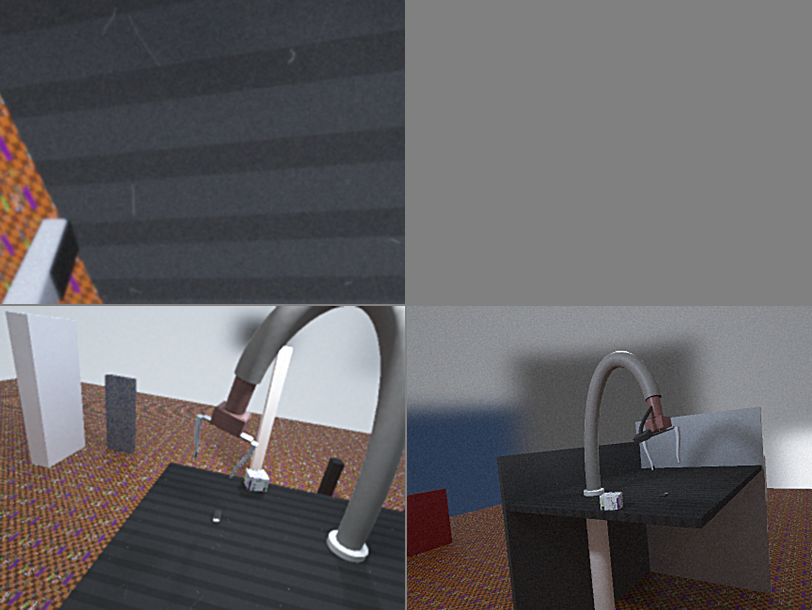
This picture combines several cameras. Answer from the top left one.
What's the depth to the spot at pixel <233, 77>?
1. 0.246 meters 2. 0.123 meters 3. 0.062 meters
1
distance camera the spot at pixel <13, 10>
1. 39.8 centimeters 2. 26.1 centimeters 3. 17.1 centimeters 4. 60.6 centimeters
2
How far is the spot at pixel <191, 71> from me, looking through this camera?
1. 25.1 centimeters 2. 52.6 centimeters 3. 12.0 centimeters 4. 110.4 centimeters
1
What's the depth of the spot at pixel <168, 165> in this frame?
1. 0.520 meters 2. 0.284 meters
2
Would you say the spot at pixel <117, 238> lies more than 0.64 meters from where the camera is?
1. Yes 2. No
2
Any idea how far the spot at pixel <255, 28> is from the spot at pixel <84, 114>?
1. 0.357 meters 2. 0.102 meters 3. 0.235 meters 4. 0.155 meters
2
